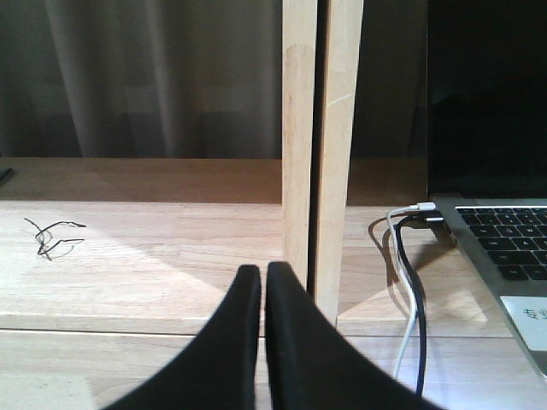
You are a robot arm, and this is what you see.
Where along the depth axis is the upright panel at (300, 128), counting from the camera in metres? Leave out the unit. 0.249
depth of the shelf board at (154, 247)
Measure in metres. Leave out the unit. 0.407
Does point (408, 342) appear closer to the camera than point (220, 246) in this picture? yes
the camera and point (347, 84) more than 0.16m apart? yes
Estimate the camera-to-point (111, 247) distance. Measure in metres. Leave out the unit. 0.408
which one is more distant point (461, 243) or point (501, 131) point (501, 131)
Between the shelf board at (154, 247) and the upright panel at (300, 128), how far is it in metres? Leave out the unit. 0.223
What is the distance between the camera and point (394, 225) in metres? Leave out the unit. 0.421
